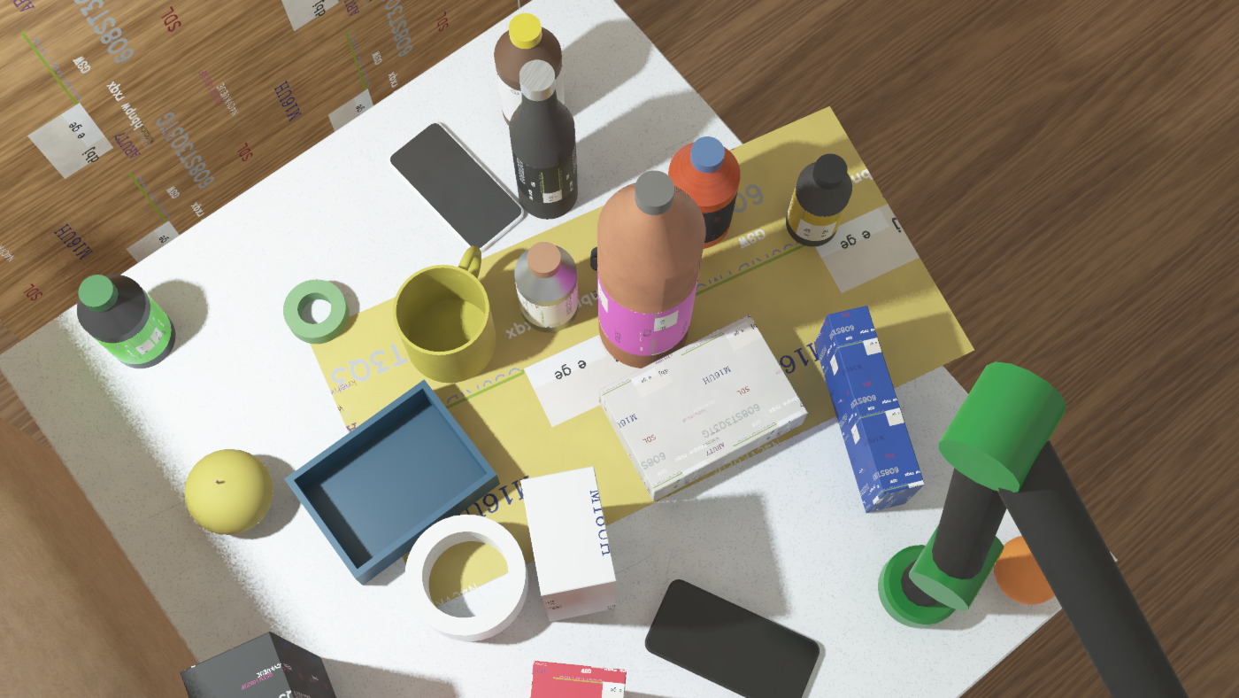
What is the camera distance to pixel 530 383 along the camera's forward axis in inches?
51.09

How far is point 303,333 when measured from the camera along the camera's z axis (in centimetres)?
129.1

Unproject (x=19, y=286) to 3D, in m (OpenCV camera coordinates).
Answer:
(-0.671, -0.070, 1.515)

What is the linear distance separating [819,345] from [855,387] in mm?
93

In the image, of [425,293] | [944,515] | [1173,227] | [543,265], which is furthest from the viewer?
[1173,227]

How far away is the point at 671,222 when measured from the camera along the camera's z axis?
3.441 feet

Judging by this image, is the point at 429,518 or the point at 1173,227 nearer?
the point at 429,518

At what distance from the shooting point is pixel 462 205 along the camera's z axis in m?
1.348

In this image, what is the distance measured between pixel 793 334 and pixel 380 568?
0.449 meters

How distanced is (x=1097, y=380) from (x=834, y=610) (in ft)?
3.926

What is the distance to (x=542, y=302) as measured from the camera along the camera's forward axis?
123.5 cm

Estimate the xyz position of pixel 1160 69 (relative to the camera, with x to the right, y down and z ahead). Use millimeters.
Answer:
(973, -502, 2439)

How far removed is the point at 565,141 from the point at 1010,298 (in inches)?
50.93

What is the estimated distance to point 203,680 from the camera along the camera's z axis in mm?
1019

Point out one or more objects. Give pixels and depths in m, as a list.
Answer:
- box (570, 543): 1.083 m

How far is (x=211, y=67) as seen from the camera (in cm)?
143.1

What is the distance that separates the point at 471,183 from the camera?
1355mm
